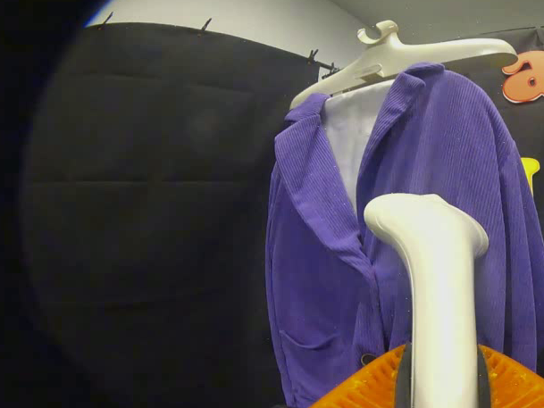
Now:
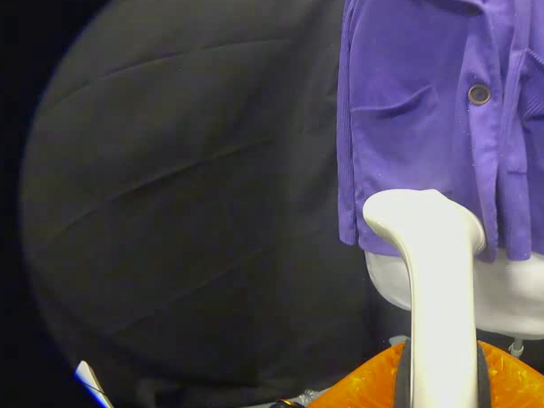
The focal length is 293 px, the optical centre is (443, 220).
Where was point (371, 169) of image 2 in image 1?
[300, 378]
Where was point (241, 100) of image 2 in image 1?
[203, 244]
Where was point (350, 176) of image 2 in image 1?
[286, 374]
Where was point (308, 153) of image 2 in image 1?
[265, 300]
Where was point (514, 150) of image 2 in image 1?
hidden
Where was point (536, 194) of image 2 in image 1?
out of view
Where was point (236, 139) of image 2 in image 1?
[199, 281]
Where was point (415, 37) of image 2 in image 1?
[322, 282]
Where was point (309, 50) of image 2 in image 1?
[268, 196]
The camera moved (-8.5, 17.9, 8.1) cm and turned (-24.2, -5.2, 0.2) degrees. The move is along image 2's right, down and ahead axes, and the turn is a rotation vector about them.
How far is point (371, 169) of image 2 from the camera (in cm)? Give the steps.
Same point in image 1: (300, 378)
Lens distortion: too large to triangulate
Depth ≈ 34.5 cm
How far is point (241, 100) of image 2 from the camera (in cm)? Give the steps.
Same point in image 1: (203, 244)
Lens distortion: too large to triangulate
Depth ≈ 60.2 cm
